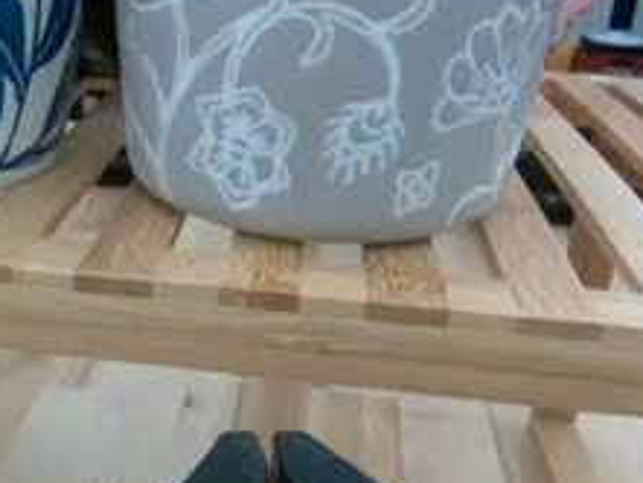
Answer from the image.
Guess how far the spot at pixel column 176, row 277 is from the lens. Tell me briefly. In camera coordinates, the spot at pixel column 176, row 277 has a depth of 18.4 cm.
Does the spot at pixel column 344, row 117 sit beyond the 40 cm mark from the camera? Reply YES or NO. NO.
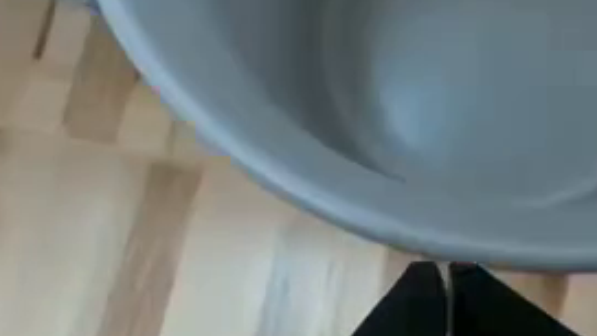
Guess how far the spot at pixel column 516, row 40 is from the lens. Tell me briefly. In camera coordinates, the spot at pixel column 516, row 40 has a depth of 13.2 cm.
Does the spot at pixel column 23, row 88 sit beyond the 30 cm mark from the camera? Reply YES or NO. NO.
